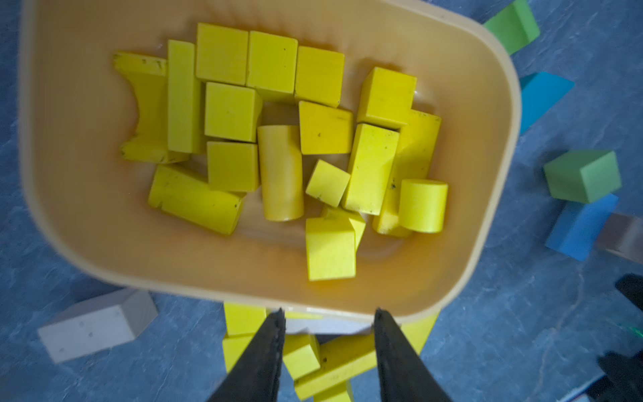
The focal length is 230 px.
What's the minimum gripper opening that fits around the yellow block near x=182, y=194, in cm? Approximately 3.2 cm.
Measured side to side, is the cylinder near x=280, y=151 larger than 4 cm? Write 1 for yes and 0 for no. 0
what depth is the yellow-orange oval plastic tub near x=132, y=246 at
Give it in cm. The depth is 13.7 cm.
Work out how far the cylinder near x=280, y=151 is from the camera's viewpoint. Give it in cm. About 14.9 cm.
